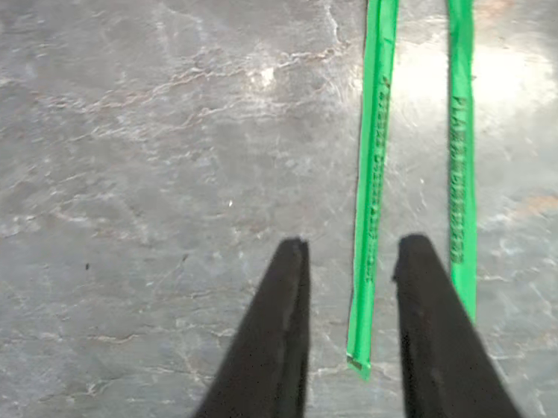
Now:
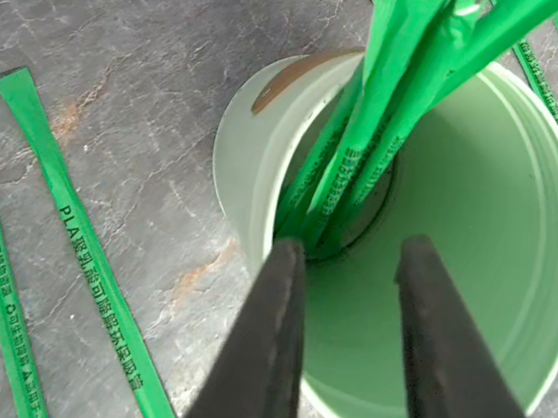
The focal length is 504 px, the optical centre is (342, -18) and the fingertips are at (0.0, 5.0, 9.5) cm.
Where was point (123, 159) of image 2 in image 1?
[533, 69]
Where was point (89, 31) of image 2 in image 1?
out of view
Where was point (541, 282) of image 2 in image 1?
out of view
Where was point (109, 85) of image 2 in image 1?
out of view
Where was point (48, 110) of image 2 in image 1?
out of view
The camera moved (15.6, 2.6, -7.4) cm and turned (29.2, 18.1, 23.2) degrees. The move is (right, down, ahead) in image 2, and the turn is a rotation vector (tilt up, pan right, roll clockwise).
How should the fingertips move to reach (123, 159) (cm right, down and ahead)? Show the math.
Match in image 1: (533, 69)
Lens distortion: small
With the camera's turn undone = (533, 69) rotated by (-29.2, -18.1, -23.2) degrees = (463, 291)
Shift in x = 463 − 123 = 340 px
Pixels from centre = 463 − 342 = 121 px
Depth = (focal length × move right − pixels from centre × move ahead) ÷ shift = (504 × 15.6 − 121 × (-7.4)) ÷ 340 = (7862.4 − (-895.4)) ÷ 340 = 8757.8 ÷ 340 = 25.8 cm
Right of the camera ≈ -11.2 cm
Down from the camera ≈ 8.5 cm
From the fingertips = (right, down, depth) − fingertips = (-11.2, 8.5, 25.8) − (0.0, 5.0, 9.5) = (-11.2, 3.5, 16.3) cm
Would the fingertips close on that exact spot? no
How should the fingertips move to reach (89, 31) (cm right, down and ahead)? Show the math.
Match in image 1: out of view, so can't triangulate
Depth ≈ 26.3 cm
Right of the camera ≈ -13.2 cm
Down from the camera ≈ 2.4 cm
From the fingertips = (right, down, depth) − fingertips = (-13.2, 2.4, 26.3) − (0.0, 5.0, 9.5) = (-13.2, -2.6, 16.8) cm
Would the fingertips close on that exact spot? no
